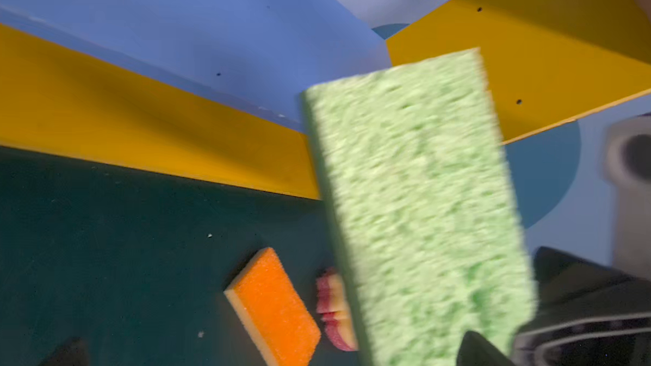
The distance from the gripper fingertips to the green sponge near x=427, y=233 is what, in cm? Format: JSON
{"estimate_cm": 7.3}
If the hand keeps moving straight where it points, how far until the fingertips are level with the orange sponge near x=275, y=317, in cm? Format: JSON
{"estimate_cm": 20.2}
